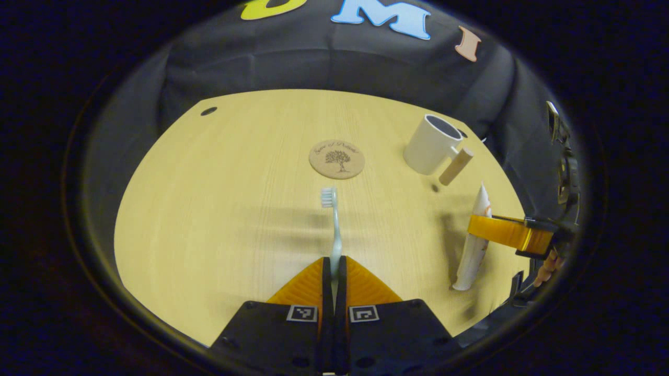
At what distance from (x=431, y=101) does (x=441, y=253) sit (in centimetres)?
70.7

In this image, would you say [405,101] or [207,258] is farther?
[405,101]

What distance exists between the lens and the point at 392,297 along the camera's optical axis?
0.078 metres

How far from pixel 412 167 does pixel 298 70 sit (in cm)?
59.8

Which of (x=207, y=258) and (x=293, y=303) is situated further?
(x=207, y=258)

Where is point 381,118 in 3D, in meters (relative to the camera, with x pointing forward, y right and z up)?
(0.421, 0.134, 0.238)

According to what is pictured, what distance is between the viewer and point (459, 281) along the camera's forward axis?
150 millimetres

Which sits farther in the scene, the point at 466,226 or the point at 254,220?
the point at 466,226

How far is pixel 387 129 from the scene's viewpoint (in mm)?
383

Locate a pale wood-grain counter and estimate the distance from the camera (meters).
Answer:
(219,209), 0.210 meters

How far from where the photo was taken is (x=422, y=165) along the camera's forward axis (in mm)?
286

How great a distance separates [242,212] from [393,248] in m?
0.223

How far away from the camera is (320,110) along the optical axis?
402 millimetres

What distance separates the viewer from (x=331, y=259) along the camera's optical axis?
14.4cm

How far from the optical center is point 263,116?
1.193 feet

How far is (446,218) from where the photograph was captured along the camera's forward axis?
250mm

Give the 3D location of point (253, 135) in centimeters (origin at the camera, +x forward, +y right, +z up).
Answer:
(31.1, -17.3, 13.7)

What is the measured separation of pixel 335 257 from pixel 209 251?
0.177m
